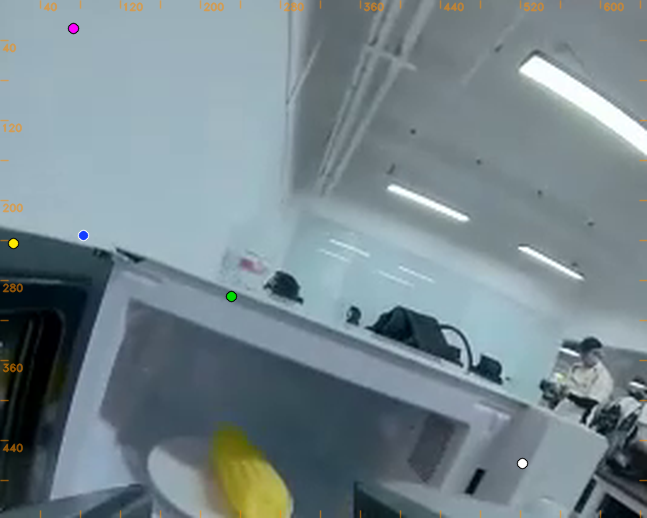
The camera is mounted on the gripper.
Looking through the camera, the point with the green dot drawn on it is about 0.237 metres away.
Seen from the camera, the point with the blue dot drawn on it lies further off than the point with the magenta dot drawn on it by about 0.199 metres.
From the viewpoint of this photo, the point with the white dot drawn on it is 0.241 metres away.
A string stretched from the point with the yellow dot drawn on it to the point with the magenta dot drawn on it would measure 0.410 metres.
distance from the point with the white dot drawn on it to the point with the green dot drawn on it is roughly 0.249 metres
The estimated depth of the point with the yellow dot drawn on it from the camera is 0.120 metres.
